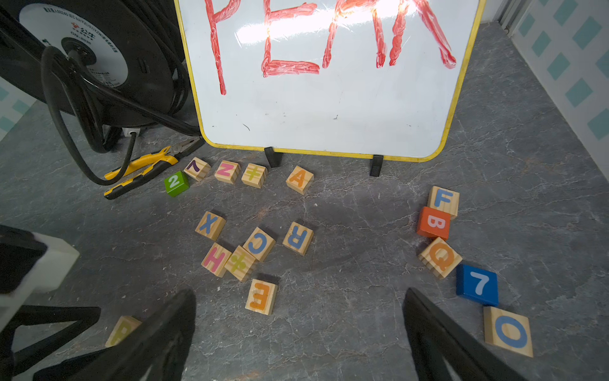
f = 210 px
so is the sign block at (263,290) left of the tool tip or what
yep
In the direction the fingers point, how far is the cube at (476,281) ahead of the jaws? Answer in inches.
approximately 3.7 inches
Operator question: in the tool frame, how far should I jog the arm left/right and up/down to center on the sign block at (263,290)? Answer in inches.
left by 1.7 inches, down by 4.9 inches
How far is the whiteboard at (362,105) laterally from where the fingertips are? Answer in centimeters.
right by 8.1 centimeters
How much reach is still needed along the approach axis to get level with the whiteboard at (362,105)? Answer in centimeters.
approximately 23.1 centimeters
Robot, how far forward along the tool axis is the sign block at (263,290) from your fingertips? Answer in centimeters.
approximately 10.7 centimeters
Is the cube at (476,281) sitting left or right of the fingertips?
right
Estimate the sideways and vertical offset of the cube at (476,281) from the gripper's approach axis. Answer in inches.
right by 7.1 inches, down by 3.7 inches
